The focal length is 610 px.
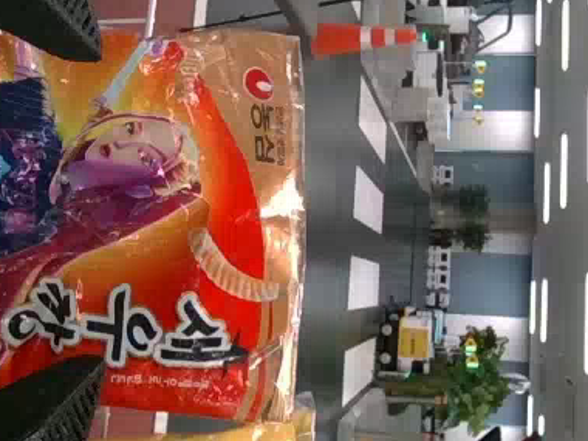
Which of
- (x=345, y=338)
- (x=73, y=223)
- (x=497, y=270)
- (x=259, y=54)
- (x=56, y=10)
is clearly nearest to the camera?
(x=56, y=10)

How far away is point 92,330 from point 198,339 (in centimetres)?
3.8

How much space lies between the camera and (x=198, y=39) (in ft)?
0.827

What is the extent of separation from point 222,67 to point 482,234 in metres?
7.562

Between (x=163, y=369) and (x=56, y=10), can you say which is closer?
(x=56, y=10)

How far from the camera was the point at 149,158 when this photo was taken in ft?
0.757

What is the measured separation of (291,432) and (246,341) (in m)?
0.053

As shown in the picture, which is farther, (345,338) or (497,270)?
(497,270)

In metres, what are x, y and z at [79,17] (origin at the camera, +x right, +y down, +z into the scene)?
(-0.051, -0.048, 0.147)

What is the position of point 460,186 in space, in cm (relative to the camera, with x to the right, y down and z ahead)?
(208.4, -42.7, 750.8)

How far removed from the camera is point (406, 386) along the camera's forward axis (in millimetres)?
6436

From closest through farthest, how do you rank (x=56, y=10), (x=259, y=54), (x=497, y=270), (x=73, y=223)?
(x=56, y=10) < (x=73, y=223) < (x=259, y=54) < (x=497, y=270)

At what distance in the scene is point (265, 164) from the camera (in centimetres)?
24.9

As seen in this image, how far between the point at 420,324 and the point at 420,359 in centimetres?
38.2

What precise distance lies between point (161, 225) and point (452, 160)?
761.9cm

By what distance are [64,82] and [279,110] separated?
3.28 inches

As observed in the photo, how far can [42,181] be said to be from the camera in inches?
8.84

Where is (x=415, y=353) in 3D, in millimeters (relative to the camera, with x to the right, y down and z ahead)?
(1301, 1426, 6475)

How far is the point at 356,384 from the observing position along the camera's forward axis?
5809mm

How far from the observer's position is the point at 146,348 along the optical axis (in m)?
0.232

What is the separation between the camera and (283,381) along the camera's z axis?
0.849 ft

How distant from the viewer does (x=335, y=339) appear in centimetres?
495.7
